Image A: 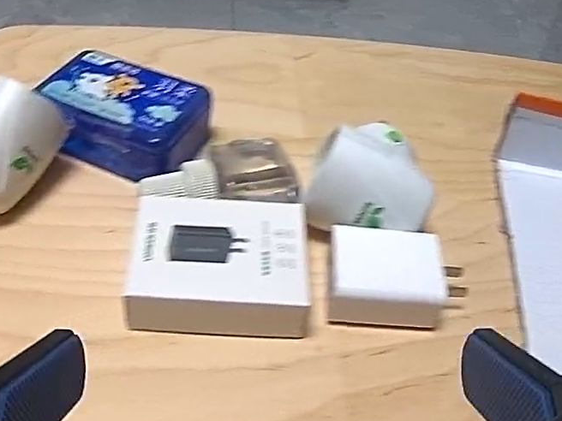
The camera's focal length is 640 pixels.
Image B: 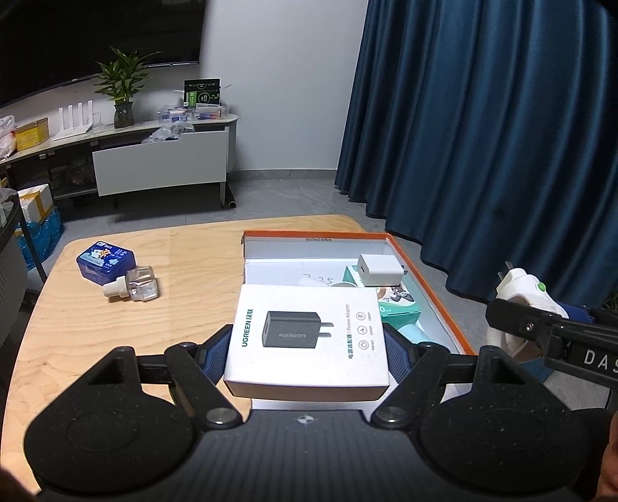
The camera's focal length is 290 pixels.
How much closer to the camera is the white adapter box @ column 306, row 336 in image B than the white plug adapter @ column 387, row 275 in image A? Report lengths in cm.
13.9 cm

